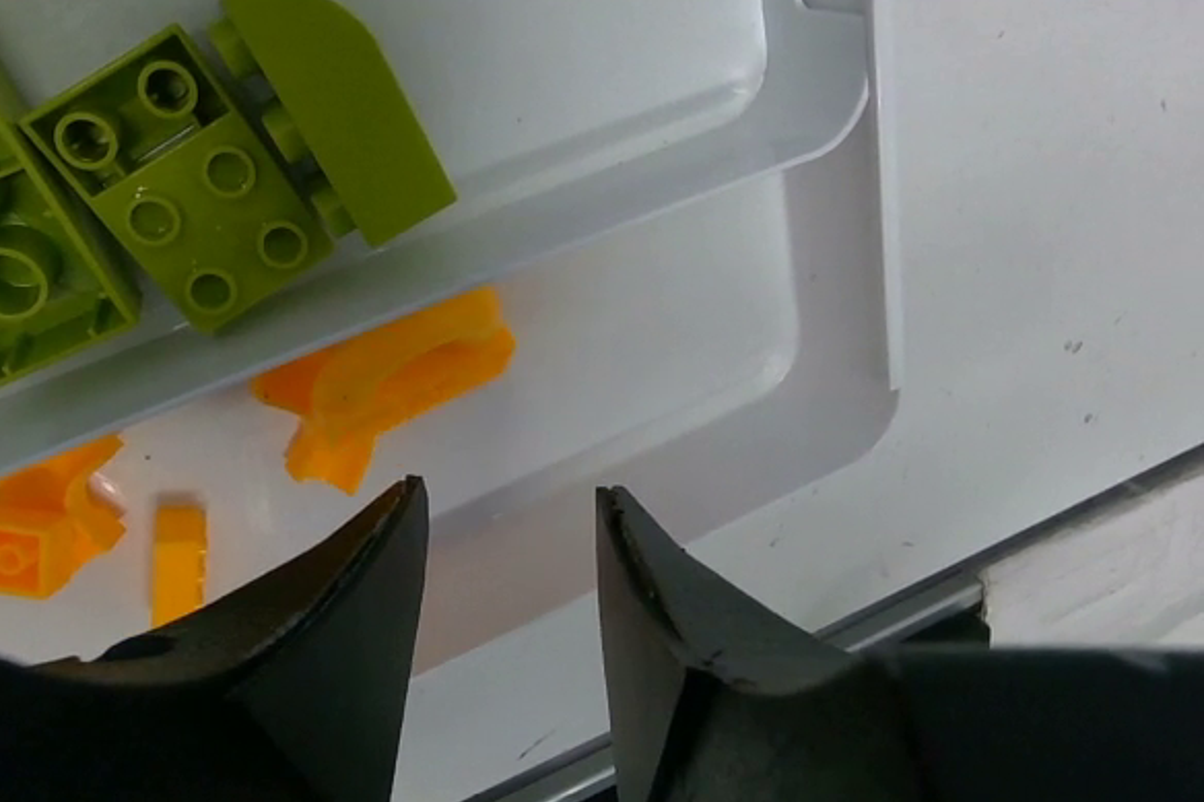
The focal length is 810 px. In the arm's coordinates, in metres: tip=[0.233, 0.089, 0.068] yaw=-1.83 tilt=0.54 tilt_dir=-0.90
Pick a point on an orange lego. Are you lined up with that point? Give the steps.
Orange lego: at (394, 372)
Where the gripper would land: (444, 383)
Gap right in the picture ≈ -0.012 m
Gap up in the picture ≈ 0.005 m
Picture right, in the arm's axes = (cos(yaw), sin(yaw)) = (cos(-1.83), sin(-1.83)) = (-0.256, -0.967)
Picture up, in the arm's axes = (-sin(yaw), cos(yaw)) = (0.967, -0.256)
Move = gap right × picture right + gap up × picture up = -0.012 × (-0.256, -0.967) + 0.005 × (0.967, -0.256) = (0.008, 0.010) m
New position = tip + move = (0.233, 0.089) + (0.008, 0.010) = (0.241, 0.099) m
Distance to move = √(0.008² + 0.010²) = 0.013 m
Lined up (within 0.02 m)? 0.013 < 0.02, so yes
